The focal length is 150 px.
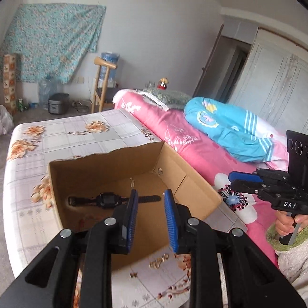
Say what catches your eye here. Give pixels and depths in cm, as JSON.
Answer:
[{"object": "small gold trinket", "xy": [132, 181], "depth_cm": 39.2}, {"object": "bed", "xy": [58, 140], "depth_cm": 43.9}, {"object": "black watch", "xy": [108, 200], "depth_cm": 31.1}, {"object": "cardboard box", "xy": [196, 189], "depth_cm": 33.1}]

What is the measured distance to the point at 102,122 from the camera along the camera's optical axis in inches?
24.04

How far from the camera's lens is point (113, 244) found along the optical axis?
6.3cm

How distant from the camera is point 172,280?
21.1cm

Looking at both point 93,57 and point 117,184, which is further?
point 93,57

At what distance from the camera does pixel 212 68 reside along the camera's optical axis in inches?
95.63

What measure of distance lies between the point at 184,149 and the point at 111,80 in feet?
5.571

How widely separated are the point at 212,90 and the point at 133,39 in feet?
6.675

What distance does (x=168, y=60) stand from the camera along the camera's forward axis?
2086mm

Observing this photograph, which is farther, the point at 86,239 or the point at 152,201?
the point at 152,201

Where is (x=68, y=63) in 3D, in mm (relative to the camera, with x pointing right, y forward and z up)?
(-1091, 1371, 1193)

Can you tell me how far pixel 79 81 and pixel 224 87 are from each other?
9.873 ft

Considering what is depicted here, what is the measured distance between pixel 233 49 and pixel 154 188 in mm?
3752

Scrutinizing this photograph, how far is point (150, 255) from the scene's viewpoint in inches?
9.78

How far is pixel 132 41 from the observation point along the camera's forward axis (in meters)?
1.621

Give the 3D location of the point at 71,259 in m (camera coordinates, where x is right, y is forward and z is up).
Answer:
(-0.041, 0.049, -0.052)

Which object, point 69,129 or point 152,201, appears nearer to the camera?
point 152,201

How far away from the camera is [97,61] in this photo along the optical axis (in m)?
0.869
